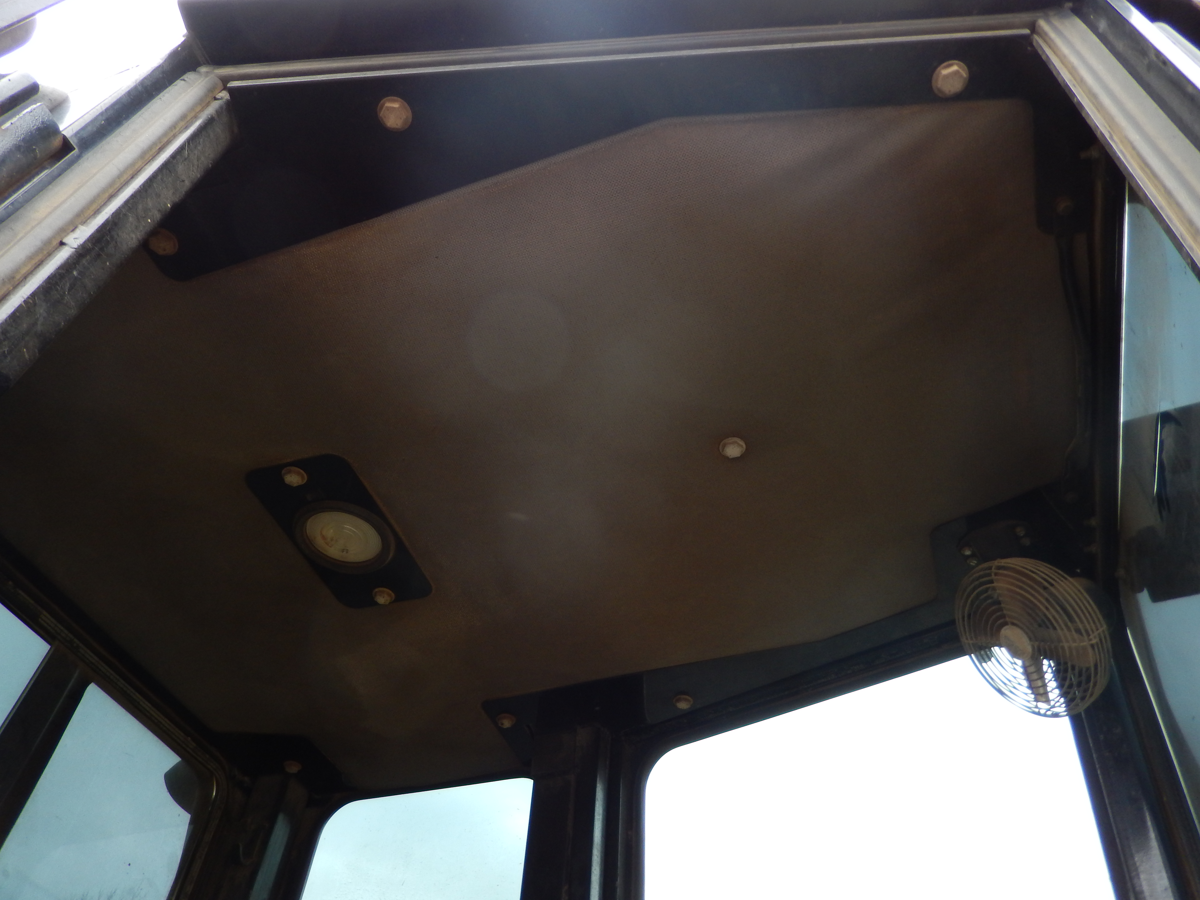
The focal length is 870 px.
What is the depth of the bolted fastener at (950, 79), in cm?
72.6
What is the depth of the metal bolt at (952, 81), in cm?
72.6
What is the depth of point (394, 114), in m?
0.767
